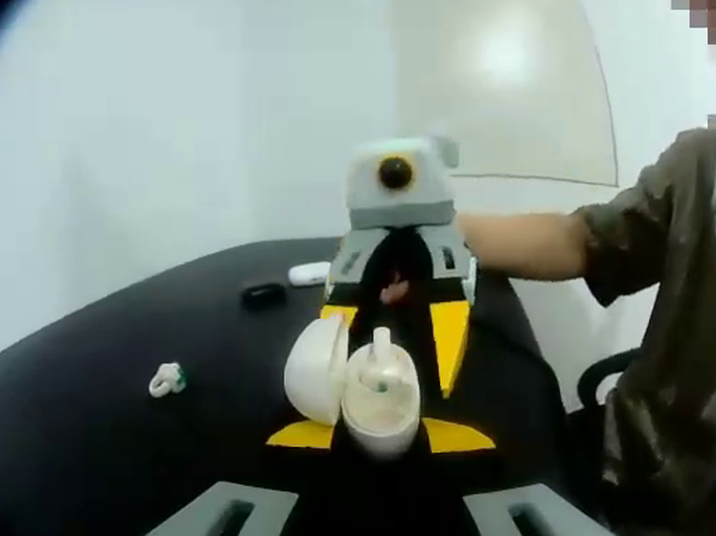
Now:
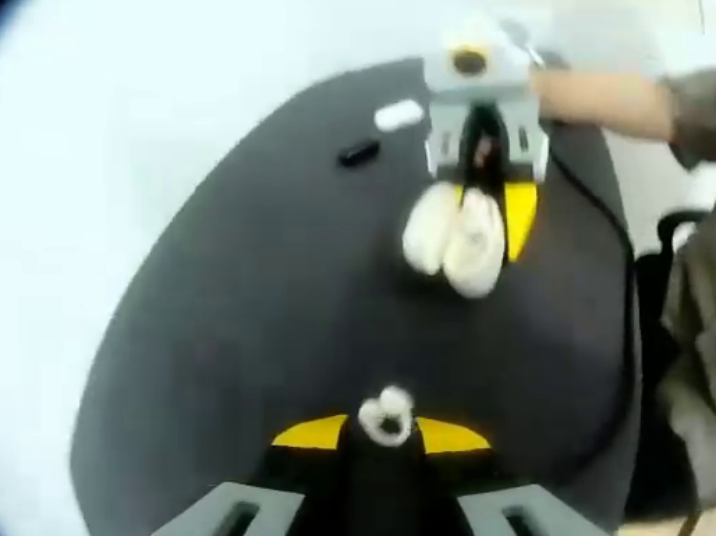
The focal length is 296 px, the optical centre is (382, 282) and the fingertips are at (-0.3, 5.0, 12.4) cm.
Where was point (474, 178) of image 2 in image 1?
[383, 316]
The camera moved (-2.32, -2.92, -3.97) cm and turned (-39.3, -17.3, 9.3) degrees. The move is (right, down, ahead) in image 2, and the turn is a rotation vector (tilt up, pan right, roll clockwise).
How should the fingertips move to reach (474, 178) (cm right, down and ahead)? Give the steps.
Same point in image 1: (383, 316)
Lens distortion: too large to triangulate
Depth ≈ 20.7 cm
Right of the camera ≈ 7.0 cm
Down from the camera ≈ -7.9 cm
From the fingertips = (right, down, depth) - fingertips = (7.0, -7.9, 20.7) - (-0.3, 5.0, 12.4) = (7.3, -12.9, 8.3) cm
Would the fingertips close on that exact spot? no
